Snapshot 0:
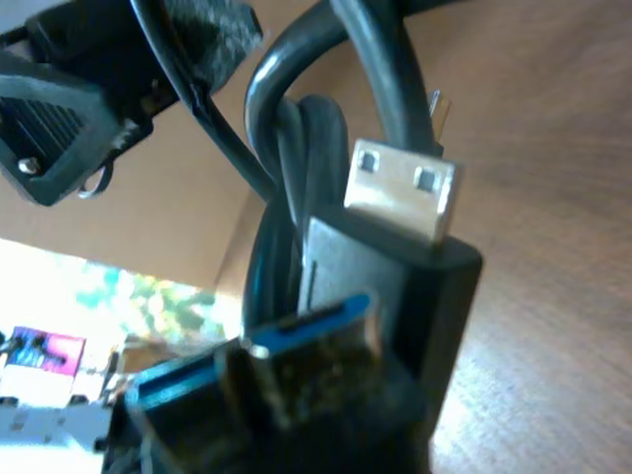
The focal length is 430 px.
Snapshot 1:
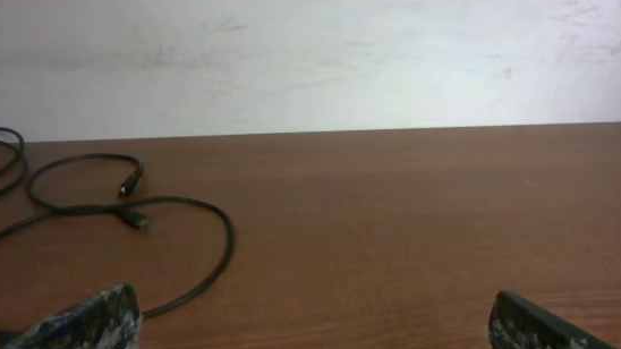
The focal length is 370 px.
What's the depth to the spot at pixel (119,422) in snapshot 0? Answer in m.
0.376 m
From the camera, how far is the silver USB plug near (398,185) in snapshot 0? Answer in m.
0.091 m
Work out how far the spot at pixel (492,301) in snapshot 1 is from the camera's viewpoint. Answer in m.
0.310 m
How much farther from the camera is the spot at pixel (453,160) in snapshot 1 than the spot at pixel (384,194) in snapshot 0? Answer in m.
0.447 m
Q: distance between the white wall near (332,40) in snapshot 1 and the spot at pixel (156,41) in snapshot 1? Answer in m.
0.259 m
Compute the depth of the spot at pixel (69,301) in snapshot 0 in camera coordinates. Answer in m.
2.314 m
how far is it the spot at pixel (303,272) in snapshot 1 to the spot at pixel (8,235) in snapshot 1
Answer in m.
0.316 m
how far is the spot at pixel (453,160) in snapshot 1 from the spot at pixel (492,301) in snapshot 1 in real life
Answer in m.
0.271 m
